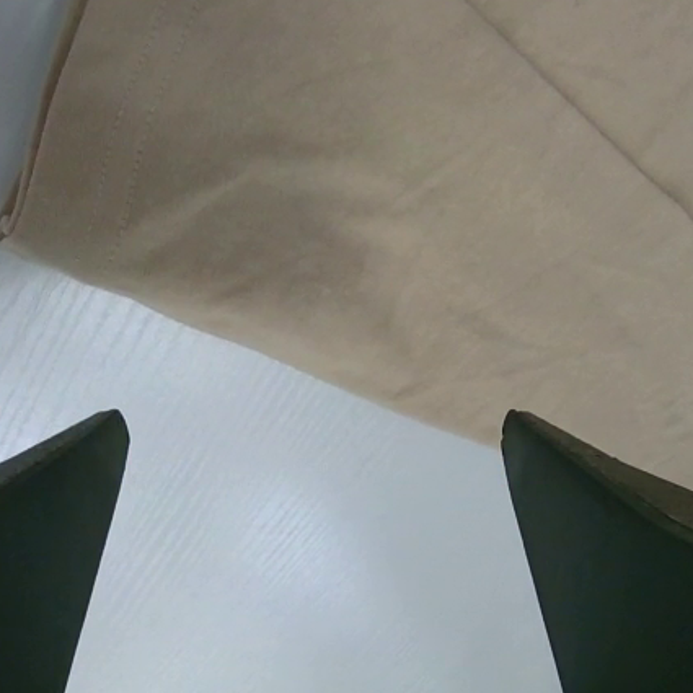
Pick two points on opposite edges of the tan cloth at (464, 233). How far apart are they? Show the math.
Physical size ≈ 12.3 cm
Edge pixels: (397, 408), (531, 64)
Apparent size = √((531 − 397)² + (408 − 64)²) = 369 px
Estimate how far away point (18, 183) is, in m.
0.155
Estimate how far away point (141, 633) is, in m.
0.267
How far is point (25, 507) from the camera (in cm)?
10.0
